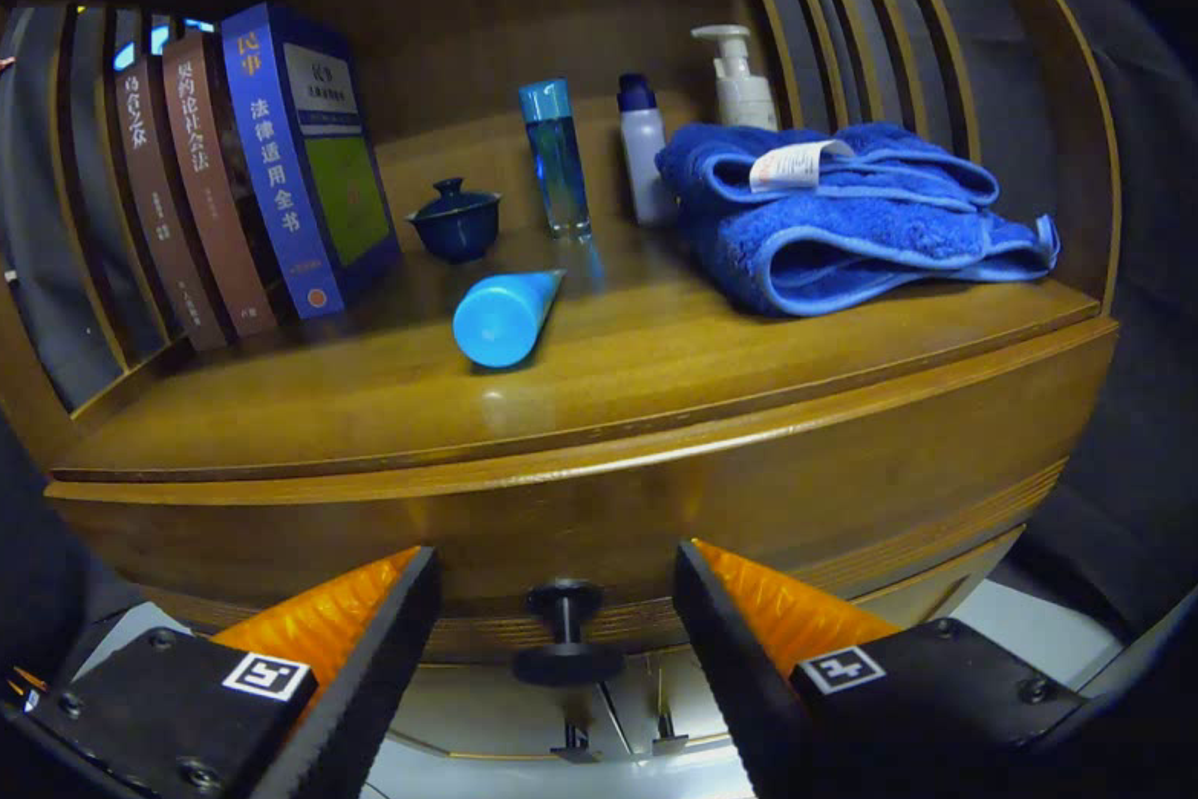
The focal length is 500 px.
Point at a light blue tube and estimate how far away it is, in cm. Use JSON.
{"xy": [505, 305], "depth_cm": 17.6}
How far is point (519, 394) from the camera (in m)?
0.168
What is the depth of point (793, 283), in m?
0.177
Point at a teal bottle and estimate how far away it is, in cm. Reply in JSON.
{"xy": [546, 95], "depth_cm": 31.2}
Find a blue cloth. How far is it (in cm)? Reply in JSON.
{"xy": [805, 251], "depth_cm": 17.7}
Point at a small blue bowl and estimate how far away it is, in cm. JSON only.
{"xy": [452, 221], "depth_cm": 33.8}
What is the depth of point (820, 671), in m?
0.062
